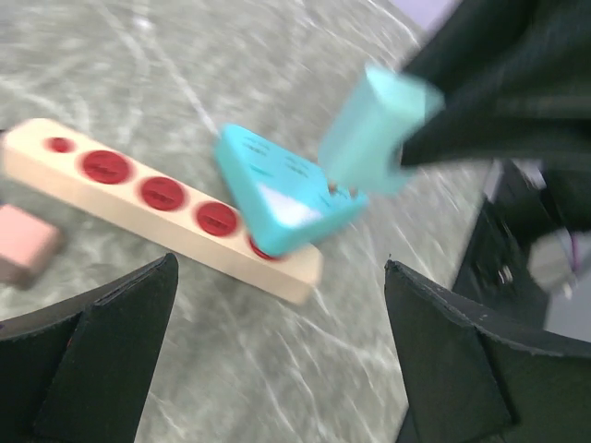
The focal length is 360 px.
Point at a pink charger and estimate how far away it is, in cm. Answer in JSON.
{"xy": [30, 240], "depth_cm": 23.8}
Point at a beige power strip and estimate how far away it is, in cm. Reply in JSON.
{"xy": [50, 157], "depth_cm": 25.1}
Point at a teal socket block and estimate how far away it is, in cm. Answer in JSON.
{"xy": [288, 208], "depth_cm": 27.6}
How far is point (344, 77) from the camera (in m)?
0.462
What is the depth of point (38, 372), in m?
0.070
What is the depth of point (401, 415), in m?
0.312
